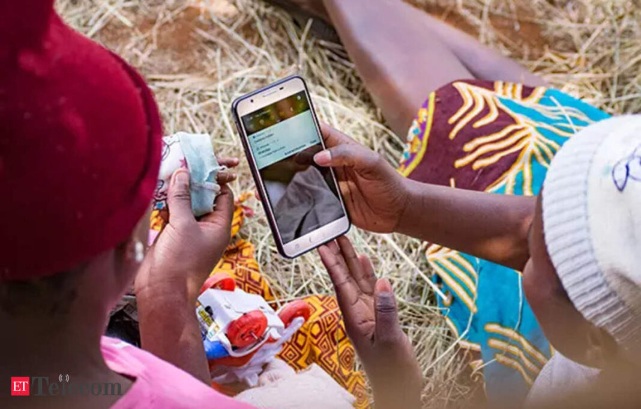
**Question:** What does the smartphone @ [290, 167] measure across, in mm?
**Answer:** 65 mm

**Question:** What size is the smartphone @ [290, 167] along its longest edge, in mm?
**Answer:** 143 mm

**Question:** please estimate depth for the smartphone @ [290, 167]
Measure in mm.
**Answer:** 1059 mm

